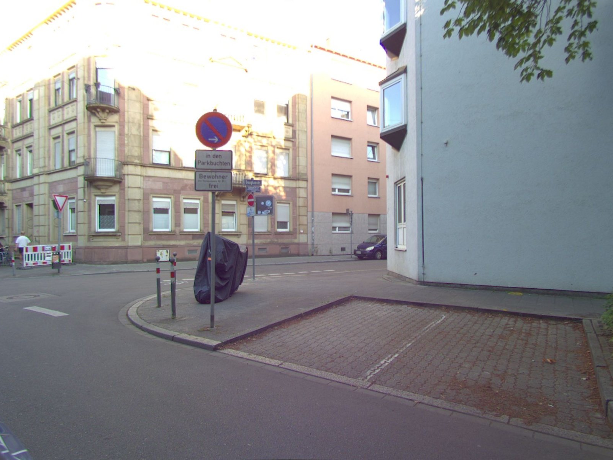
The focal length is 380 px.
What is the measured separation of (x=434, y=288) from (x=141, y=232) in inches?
623

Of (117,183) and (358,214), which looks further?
(358,214)

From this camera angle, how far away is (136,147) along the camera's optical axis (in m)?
19.8

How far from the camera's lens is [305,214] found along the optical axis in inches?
1020

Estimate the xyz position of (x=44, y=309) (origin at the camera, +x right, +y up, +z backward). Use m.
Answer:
(-5.41, -1.59, -7.68)

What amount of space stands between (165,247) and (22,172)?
472 inches

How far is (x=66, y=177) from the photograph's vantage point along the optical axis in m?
20.7

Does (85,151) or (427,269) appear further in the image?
(85,151)

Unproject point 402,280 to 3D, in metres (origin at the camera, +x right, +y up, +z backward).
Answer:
(2.89, -1.46, -11.63)

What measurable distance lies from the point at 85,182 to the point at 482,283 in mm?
19013

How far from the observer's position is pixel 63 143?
20932 millimetres

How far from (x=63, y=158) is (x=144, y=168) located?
5088 mm

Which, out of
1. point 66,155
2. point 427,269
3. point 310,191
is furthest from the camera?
point 310,191

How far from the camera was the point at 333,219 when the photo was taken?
27706mm

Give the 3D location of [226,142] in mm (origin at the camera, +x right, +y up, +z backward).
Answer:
(-1254, 1343, -5975)

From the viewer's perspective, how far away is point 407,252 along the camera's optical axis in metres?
11.3

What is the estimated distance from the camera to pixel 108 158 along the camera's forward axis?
1949 cm

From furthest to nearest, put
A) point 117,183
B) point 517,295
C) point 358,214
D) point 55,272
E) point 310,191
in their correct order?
point 358,214
point 310,191
point 117,183
point 55,272
point 517,295

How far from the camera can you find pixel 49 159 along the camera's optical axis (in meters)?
21.9

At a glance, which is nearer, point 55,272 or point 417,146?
point 417,146

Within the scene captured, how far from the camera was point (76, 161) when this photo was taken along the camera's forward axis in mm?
19793

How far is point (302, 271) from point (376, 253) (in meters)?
8.53

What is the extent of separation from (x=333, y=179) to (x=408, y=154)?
1692cm
